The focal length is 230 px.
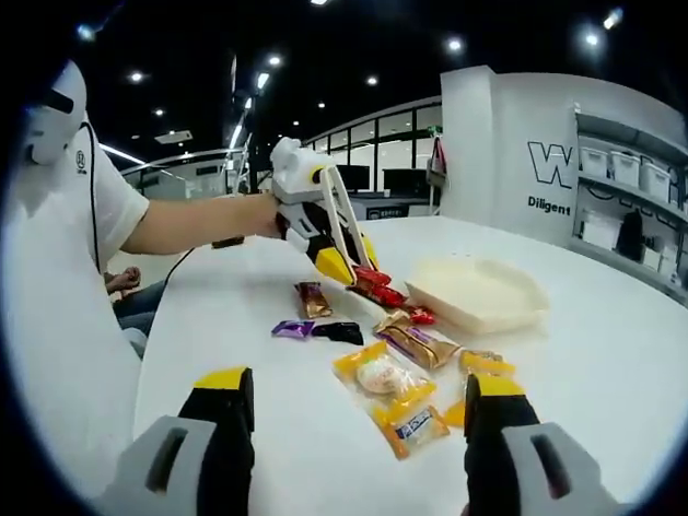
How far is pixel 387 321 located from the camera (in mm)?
236

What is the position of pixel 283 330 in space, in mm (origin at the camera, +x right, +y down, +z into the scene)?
(-63, 75, 226)

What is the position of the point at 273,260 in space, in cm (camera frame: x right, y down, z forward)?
(-14.4, 0.5, 46.0)

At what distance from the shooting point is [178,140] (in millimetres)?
3449

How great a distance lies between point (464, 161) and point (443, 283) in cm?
247.5

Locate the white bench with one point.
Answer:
(605, 368)

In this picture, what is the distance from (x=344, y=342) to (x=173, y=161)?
224.58 inches

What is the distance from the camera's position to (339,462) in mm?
99

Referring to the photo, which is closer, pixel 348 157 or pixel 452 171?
pixel 452 171

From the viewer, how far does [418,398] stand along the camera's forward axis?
136mm

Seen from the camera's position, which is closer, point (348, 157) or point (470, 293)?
point (470, 293)

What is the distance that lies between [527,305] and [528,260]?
12.31 inches

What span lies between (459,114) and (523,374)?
2.850 metres

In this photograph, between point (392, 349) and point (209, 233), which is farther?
point (209, 233)

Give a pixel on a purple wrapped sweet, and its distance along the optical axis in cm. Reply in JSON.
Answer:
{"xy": [290, 328], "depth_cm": 22.8}

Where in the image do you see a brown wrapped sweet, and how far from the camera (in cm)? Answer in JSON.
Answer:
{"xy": [312, 298], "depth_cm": 27.5}

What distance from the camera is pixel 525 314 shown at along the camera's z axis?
189 mm

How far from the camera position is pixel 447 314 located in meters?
0.227

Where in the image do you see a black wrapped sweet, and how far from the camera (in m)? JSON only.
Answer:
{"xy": [340, 331], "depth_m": 0.221}

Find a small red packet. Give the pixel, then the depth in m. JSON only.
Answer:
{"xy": [420, 316], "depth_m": 0.234}

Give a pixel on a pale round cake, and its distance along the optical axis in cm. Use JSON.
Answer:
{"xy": [393, 399], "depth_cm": 14.0}

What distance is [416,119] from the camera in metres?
3.140

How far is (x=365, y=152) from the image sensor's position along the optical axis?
4185mm
